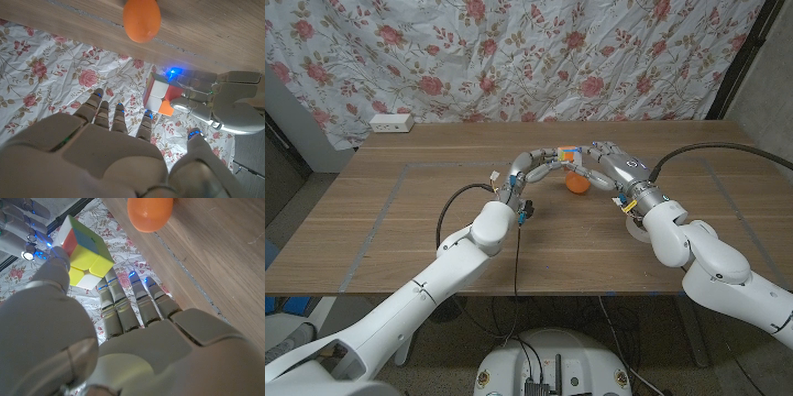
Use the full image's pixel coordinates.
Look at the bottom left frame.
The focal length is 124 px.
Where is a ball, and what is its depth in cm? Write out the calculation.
Location: (149, 213)
Edges: (128, 215), (170, 215)
Span in the image = 170 - 128 = 42 px
Actual span: about 6.5 cm
Depth = focal length * actual span / span in the image = 124 * 6.5 / 42 = 19.2 cm
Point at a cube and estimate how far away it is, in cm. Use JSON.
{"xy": [84, 256], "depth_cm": 12.5}
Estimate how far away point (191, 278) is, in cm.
30.5
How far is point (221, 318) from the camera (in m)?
0.288
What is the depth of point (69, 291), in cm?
64.0
